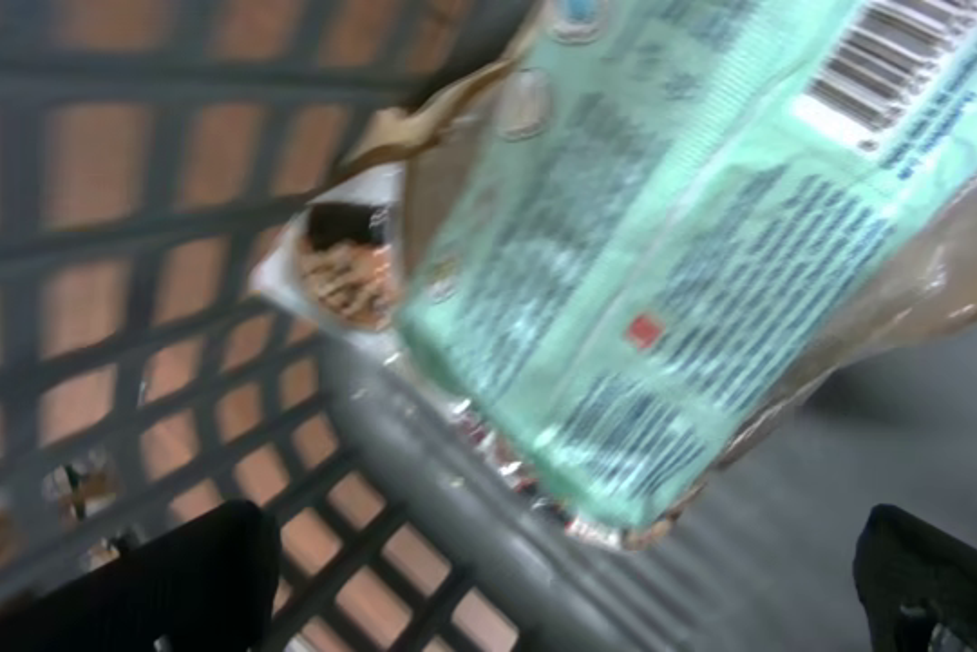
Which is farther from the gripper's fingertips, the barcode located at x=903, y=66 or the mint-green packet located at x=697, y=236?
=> barcode
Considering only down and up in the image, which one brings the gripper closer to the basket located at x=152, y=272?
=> up
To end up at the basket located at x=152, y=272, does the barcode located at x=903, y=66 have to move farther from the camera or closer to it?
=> farther
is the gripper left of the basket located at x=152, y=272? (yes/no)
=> No
